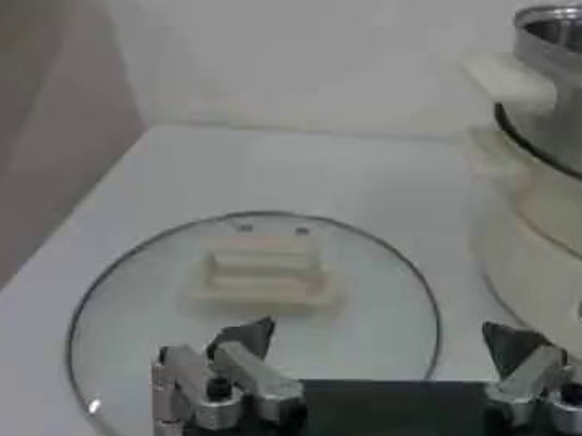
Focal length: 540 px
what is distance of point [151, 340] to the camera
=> 42.4 centimetres.
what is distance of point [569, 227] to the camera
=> 34.7 centimetres.
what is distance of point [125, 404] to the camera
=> 37.7 centimetres.
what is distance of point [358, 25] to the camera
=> 65.5 centimetres.
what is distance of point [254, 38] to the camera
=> 69.1 centimetres.
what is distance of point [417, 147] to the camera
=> 70.5 centimetres.
